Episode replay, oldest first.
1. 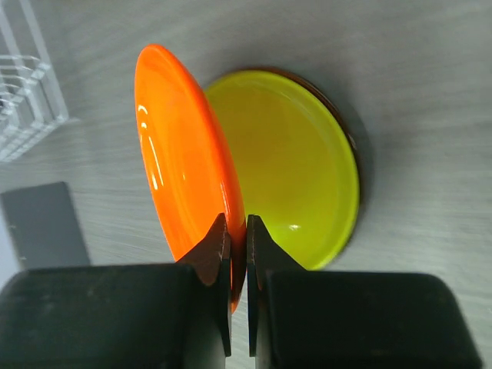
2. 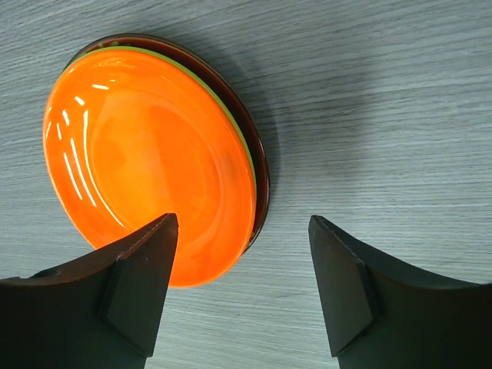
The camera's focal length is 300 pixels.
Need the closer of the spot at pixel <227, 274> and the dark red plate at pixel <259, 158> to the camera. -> The dark red plate at pixel <259, 158>
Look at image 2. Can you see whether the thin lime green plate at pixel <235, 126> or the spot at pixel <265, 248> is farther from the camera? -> The spot at pixel <265, 248>
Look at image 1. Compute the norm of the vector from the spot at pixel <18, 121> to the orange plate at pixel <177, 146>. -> Around 46.0 centimetres
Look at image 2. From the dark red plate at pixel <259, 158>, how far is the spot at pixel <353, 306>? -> Around 9.3 centimetres
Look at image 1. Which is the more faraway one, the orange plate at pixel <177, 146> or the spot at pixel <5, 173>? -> The spot at pixel <5, 173>
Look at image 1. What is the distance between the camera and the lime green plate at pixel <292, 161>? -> Around 20.1 centimetres
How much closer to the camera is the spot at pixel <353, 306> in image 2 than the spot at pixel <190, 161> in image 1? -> 9.9 centimetres
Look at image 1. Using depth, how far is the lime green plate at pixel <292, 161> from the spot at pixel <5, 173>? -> Around 65.5 centimetres
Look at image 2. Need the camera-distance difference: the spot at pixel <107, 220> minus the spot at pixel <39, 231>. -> Around -7.0 centimetres
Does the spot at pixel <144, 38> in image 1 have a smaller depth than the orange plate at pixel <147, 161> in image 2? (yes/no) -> No
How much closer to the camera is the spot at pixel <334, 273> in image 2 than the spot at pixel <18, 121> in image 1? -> 39.0 centimetres
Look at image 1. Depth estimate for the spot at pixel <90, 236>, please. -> Around 44.7 centimetres
